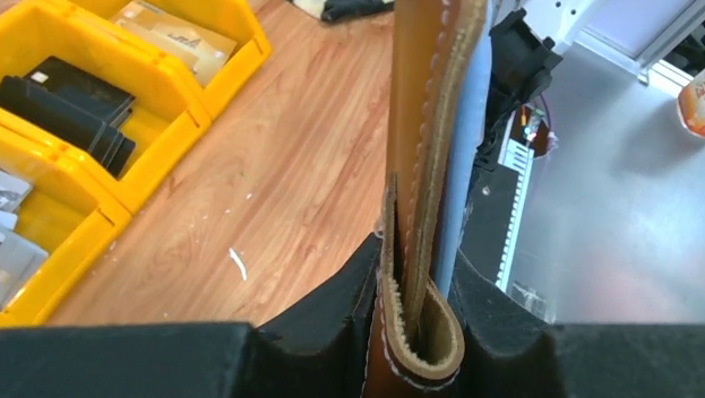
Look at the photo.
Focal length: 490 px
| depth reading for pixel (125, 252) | 0.452 meters. |
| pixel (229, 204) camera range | 0.496 meters. |
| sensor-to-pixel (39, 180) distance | 0.426 meters. |
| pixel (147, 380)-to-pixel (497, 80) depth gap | 0.525 meters. |
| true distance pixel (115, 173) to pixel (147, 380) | 0.470 meters. |
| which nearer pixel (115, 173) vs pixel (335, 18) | Pixel (115, 173). |
